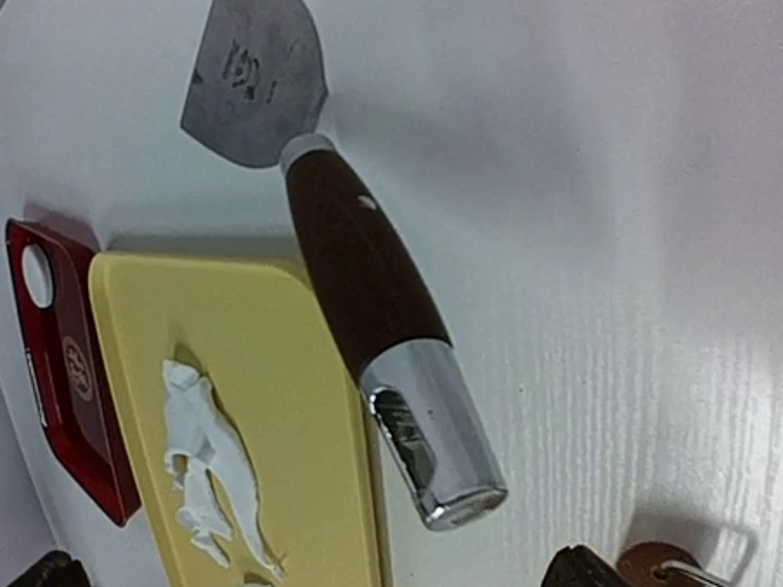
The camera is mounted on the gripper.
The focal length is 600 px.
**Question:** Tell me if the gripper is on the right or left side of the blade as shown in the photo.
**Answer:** Right.

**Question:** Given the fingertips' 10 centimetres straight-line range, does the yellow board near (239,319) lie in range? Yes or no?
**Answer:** No.

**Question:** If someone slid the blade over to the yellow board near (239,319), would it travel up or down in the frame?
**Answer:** Down.

